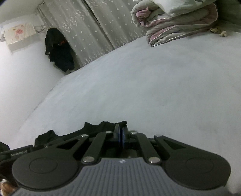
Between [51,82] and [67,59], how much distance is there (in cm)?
57.6

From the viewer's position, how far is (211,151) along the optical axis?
0.08 m

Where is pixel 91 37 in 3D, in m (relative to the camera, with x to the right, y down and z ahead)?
(-0.587, -1.224, 1.901)

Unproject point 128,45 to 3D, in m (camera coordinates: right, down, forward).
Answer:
(0.058, -0.483, 0.909)

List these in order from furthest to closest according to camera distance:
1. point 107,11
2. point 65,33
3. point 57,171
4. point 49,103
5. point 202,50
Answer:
point 65,33 → point 107,11 → point 49,103 → point 202,50 → point 57,171

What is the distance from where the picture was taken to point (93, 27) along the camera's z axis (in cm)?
176.7

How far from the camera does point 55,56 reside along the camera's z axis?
1900mm

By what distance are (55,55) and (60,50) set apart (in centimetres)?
15.4

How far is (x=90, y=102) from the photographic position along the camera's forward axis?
13.31 inches

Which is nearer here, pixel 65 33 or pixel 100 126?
pixel 100 126

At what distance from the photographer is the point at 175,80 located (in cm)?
20.8

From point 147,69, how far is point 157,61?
0.164ft

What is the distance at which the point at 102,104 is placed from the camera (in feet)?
0.95

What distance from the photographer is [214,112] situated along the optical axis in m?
0.11

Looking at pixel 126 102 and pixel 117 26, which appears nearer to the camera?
pixel 126 102

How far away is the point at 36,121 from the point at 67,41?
2041 millimetres

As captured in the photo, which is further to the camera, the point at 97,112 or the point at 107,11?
the point at 107,11

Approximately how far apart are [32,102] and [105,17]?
197.3 cm

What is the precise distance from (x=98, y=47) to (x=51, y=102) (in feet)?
5.49

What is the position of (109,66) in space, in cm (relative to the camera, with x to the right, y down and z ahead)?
(-6.5, -18.1, 58.8)

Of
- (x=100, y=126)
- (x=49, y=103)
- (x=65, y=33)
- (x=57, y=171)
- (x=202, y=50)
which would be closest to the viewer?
(x=57, y=171)

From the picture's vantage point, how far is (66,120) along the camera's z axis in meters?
0.33

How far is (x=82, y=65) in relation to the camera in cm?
229.6
